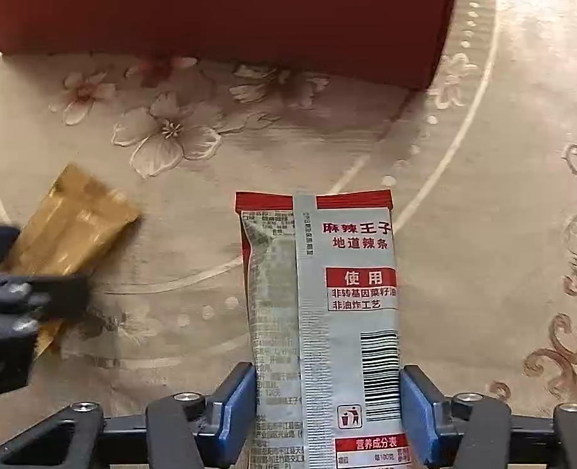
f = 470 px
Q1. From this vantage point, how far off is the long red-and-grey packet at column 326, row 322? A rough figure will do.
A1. about 0.14 m

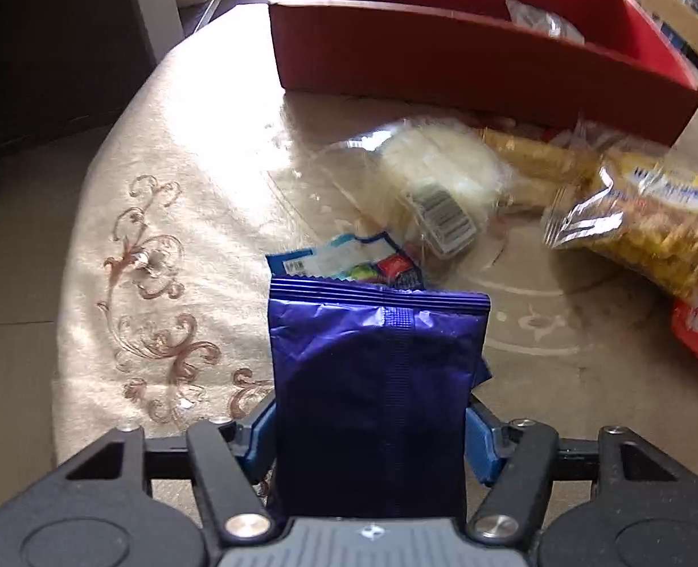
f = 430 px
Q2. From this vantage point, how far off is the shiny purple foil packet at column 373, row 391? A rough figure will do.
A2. about 0.13 m

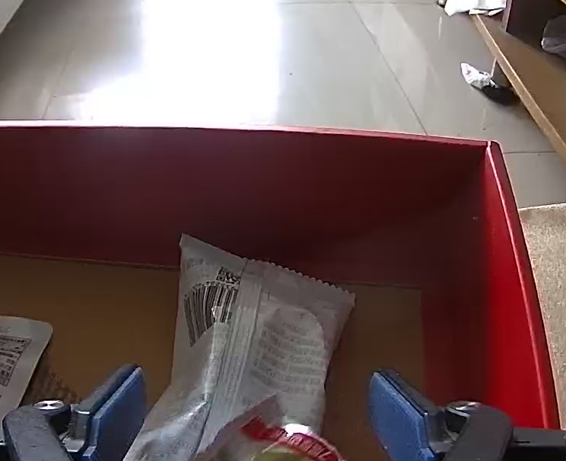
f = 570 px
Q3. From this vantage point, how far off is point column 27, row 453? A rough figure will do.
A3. about 0.07 m

